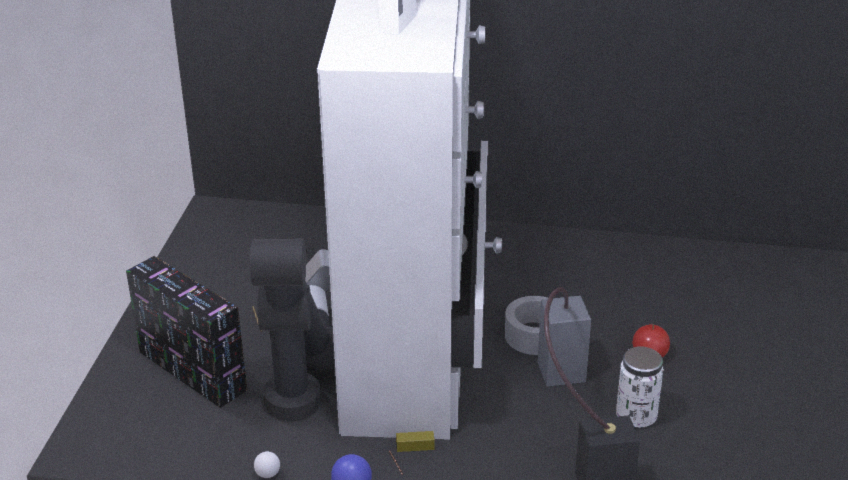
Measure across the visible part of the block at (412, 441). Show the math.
Actual size ≈ 5.9 cm
Edge pixels: (396, 442), (434, 440)
Apparent size = √((434 − 396)² + (442 − 440)²) = 38 px
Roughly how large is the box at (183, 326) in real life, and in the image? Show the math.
Actual size ≈ 24.0 cm
Edge pixels: (129, 289), (244, 368)
Apparent size = √((244 − 129)² + (368 − 289)²) = 140 px
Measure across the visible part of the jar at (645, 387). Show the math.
Actual size ≈ 6.4 cm
Edge pixels: (619, 385), (660, 389)
Apparent size = √((660 − 619)² + (389 − 385)²) = 41 px
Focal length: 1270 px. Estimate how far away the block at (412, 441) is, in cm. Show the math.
Depth = focal length × actual size ÷ apparent size = 1270 × 5.9 ÷ 38 = 197.2 cm
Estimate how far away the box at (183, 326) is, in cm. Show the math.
Depth = focal length × actual size ÷ apparent size = 1270 × 24.0 ÷ 140 = 217.7 cm
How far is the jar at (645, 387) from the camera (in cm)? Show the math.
Depth = focal length × actual size ÷ apparent size = 1270 × 6.4 ÷ 41 = 198.2 cm
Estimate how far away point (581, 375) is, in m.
2.12
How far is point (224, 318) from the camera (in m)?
2.01
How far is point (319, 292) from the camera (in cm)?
219.9
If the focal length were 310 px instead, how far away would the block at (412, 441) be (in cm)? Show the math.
Depth = focal length × actual size ÷ apparent size = 310 × 5.9 ÷ 38 = 48.1 cm
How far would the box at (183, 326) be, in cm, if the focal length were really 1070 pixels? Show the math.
Depth = focal length × actual size ÷ apparent size = 1070 × 24.0 ÷ 140 = 183.4 cm
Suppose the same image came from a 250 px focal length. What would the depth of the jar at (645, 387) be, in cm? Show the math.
Depth = focal length × actual size ÷ apparent size = 250 × 6.4 ÷ 41 = 39.0 cm
